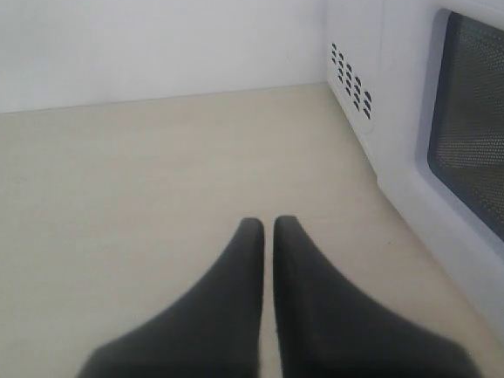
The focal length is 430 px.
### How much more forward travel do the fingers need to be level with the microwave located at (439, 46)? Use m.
0.208 meters

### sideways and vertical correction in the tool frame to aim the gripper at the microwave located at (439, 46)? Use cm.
Right by 11.7 centimeters, then up by 3.3 centimeters

